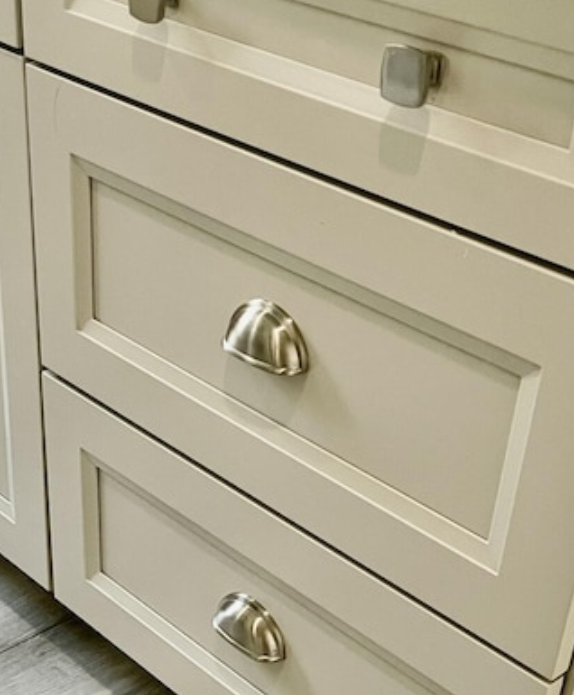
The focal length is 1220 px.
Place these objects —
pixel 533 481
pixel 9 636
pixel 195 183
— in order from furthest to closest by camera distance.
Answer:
pixel 9 636 > pixel 195 183 > pixel 533 481

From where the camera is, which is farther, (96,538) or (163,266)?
(96,538)

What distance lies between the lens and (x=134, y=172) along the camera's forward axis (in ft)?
3.01

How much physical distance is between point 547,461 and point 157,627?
0.52 metres

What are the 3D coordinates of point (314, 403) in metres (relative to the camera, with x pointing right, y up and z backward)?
(0.02, -0.04, -0.87)

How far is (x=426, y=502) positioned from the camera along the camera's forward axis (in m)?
0.81

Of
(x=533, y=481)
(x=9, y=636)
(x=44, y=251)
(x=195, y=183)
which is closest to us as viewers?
(x=533, y=481)

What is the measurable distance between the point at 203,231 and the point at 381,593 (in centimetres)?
29

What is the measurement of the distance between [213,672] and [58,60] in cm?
54

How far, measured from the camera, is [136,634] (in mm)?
1141

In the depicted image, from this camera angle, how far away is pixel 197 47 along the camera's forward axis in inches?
32.6

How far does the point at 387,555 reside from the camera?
85cm

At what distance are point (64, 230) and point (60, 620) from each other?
0.53 meters

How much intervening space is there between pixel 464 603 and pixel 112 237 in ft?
1.32

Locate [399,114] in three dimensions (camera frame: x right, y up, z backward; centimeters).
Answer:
(7, 14, -72)

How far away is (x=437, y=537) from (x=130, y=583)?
16.7 inches

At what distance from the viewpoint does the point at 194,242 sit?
2.98ft

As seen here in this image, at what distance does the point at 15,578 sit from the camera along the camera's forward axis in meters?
1.40

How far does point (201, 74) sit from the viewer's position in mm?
830

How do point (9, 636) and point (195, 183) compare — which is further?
point (9, 636)

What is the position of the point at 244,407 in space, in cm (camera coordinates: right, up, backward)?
(-3, -5, -92)

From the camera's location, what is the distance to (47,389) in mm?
1105
